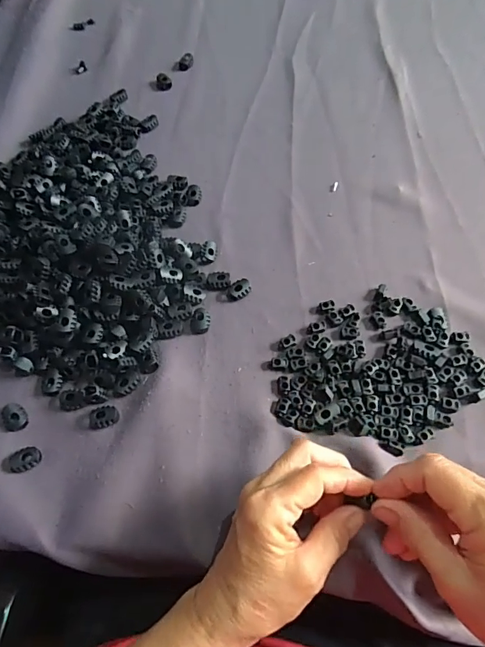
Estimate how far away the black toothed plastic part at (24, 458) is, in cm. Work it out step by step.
Opposite edges: (7, 467), (41, 452)
Actual size ~ 2.9 cm
Apparent size = sqrt((41 - 7)**2 + (467 - 452)**2) = 37 px
Focal length ~ 430 px
Distance from the camera = focal length * actual size / apparent size = 430 * 2.9 / 37 = 33.7 cm
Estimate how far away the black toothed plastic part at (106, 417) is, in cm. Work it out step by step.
Opposite edges: (88, 422), (119, 412)
Actual size ~ 2.6 cm
Apparent size = sqrt((119 - 88)**2 + (422 - 412)**2) = 33 px
Distance from the camera = focal length * actual size / apparent size = 430 * 2.6 / 33 = 33.9 cm
